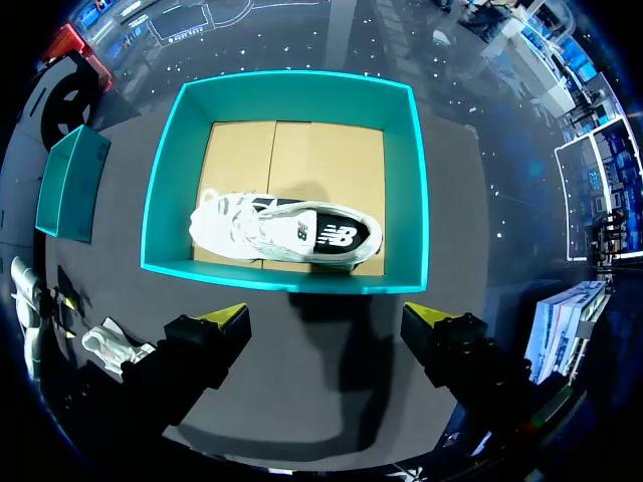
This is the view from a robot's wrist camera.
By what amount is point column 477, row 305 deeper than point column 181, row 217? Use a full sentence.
The extra depth of point column 477, row 305 over point column 181, row 217 is 7 centimetres.
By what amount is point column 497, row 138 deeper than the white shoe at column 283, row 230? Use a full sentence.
The extra depth of point column 497, row 138 over the white shoe at column 283, row 230 is 17 centimetres.
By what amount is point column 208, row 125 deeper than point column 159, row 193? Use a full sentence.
The extra depth of point column 208, row 125 over point column 159, row 193 is 12 centimetres.
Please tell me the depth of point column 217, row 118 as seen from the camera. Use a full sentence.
Looking through the camera, point column 217, row 118 is about 35 centimetres away.
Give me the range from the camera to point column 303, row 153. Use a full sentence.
The distance between the lens and point column 303, row 153 is 37 centimetres.
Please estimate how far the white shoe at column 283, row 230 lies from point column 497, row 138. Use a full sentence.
The white shoe at column 283, row 230 and point column 497, row 138 sit about 65 centimetres from each other.
